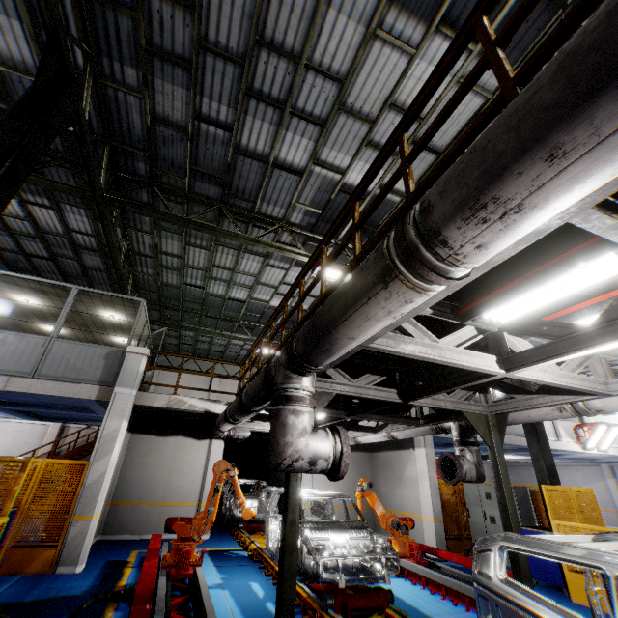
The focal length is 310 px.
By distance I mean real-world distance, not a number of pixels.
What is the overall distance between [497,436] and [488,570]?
12.3 ft

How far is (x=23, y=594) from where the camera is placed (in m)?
5.77

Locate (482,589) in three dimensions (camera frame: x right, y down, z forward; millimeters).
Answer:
(1440, 2330, 2566)

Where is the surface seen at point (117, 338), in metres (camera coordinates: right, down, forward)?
(-8.47, 1.30, 13.66)

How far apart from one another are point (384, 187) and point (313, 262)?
2.19 meters

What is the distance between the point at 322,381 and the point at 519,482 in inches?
1198

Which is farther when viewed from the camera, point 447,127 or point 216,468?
point 216,468

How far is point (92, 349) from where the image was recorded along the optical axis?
9.30 meters

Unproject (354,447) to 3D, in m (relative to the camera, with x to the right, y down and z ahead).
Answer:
(2.19, 6.61, 14.73)

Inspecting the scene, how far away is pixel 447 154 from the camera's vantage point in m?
2.41

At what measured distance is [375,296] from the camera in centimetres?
207

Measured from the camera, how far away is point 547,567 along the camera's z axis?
25.1 feet

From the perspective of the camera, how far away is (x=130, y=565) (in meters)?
7.75

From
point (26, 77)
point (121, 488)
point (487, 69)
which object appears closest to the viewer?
point (487, 69)

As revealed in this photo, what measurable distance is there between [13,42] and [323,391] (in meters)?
8.71

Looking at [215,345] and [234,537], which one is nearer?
[234,537]

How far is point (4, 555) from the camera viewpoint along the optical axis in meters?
6.77

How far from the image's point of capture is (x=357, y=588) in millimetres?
6004

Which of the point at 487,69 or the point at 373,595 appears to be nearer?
the point at 487,69

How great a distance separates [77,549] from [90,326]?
8.14 metres

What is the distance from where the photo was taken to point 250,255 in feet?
37.1

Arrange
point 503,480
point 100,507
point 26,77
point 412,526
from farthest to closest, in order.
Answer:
point 412,526
point 100,507
point 26,77
point 503,480

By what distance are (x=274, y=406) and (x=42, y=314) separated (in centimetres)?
1281
